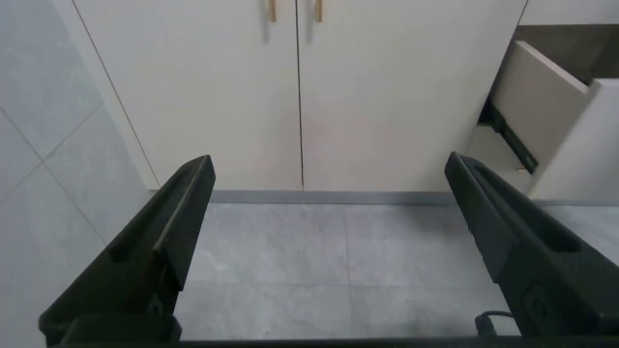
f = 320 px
(1) In three-dimensional space, how far apart are the floor at (319, 256) and the surface at (387, 211)? Answer in a sentence.
Solution: The estimated distance from the surface at (387, 211) to the floor at (319, 256) is 27.9 cm.
(2) does the floor at (319, 256) sit closer to the lens than the surface at (51, 86) does
(Y/N)
Solution: N
(3) Work out how far the surface at (456, 313) is from the surface at (260, 329). Answer in a sentence.
Solution: The surface at (260, 329) lies at a distance from the surface at (456, 313) of about 48.3 cm.
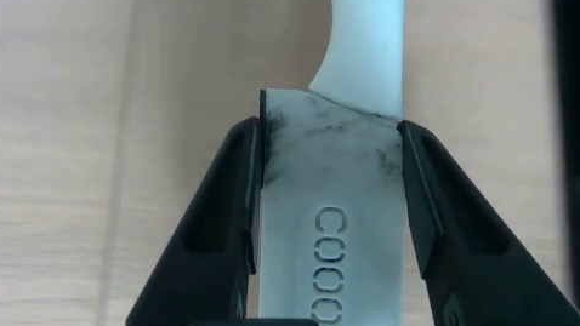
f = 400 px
(4) In three-dimensional space, how far apart are the white knife at (333, 205) and the surface at (57, 236)? Answer in a sentence.
Solution: The estimated distance from the surface at (57, 236) to the white knife at (333, 205) is 13.9 cm.
(5) does the white knife at (333, 205) sit closer to the lens than the surface at (57, 236) does
(Y/N)
Solution: Y
(6) Work out how far the surface at (391, 159) is from the surface at (45, 12). Answer in a sentence.
Solution: The surface at (45, 12) lies at a distance from the surface at (391, 159) of about 19.4 cm.
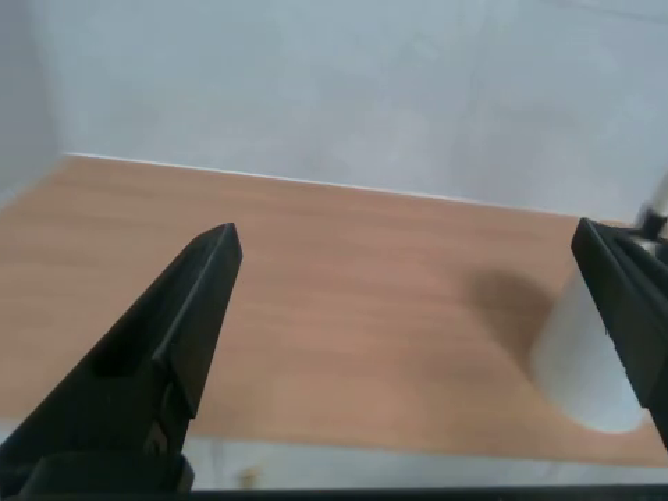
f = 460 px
(7) In three-dimensional space, how far apart are the surface at (409, 113) and the holder at (586, 348)? Answer in a sentence.
Solution: The estimated distance from the holder at (586, 348) to the surface at (409, 113) is 57.1 cm.
(8) does the holder at (586, 348) sit closer to the lens than the surface at (409, 113) does
(Y/N)
Solution: Y
(9) Work out how far the surface at (249, 452) is from the surface at (451, 444). Answer in a sentence.
Solution: The surface at (451, 444) lies at a distance from the surface at (249, 452) of about 21.7 cm.
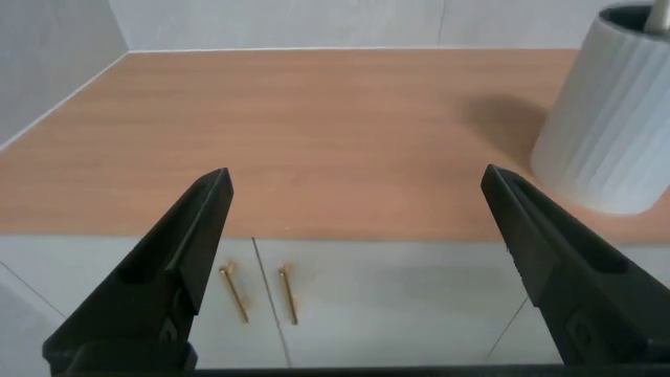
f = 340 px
(10) In three-dimensional space, how far apart are the white ribbed holder at (613, 115) and the surface at (345, 205)? Answer in a sentence.
Solution: The estimated distance from the surface at (345, 205) to the white ribbed holder at (613, 115) is 31.4 cm.
(11) does the white ribbed holder at (613, 115) sit closer to the lens than the wooden countertop at (313, 136) does
(Y/N)
Solution: Y
(12) Work out how far the wooden countertop at (313, 136) is from the surface at (376, 29). Answer in a sentence.
Solution: The surface at (376, 29) lies at a distance from the wooden countertop at (313, 136) of about 43.5 cm.
